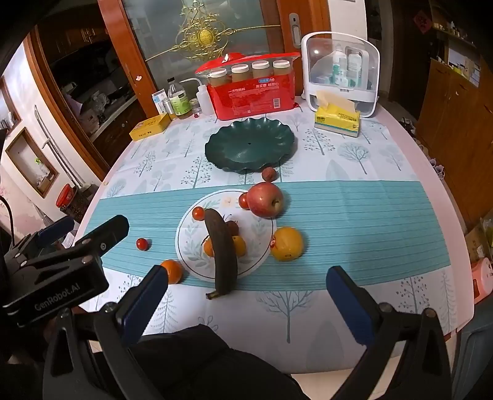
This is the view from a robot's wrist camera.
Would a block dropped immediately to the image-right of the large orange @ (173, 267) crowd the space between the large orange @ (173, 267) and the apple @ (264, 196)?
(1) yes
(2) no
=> 1
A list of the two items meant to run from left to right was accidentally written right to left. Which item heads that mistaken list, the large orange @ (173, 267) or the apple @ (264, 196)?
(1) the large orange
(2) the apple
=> 2
